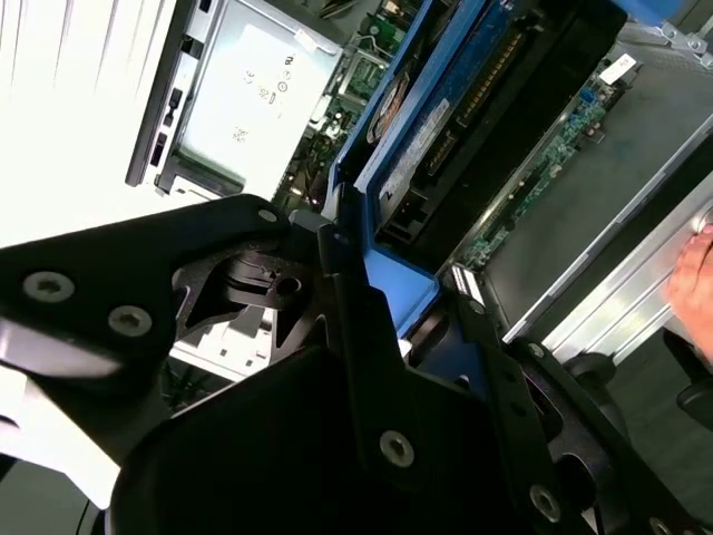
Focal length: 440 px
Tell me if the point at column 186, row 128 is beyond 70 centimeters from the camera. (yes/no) no
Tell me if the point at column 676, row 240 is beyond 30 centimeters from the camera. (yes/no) yes
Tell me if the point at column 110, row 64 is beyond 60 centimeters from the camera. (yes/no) no
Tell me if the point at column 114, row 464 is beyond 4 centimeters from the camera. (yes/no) yes
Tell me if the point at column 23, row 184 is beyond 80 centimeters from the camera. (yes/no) no
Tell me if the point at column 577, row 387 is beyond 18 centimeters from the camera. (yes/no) no
